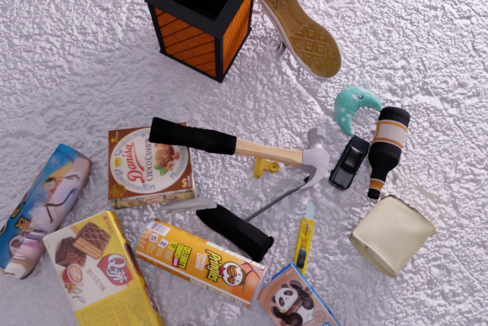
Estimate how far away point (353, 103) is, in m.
0.822
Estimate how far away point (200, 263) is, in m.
0.663
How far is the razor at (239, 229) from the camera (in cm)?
74.6
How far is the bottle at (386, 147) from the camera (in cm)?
80.5
